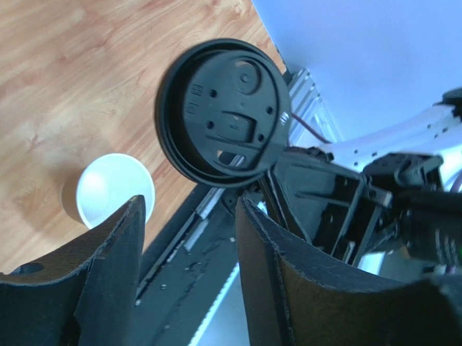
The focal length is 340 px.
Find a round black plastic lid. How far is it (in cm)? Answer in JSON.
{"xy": [223, 98], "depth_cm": 19.0}
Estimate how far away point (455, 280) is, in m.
0.03
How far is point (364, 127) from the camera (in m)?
0.81
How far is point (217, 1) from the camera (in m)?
0.61
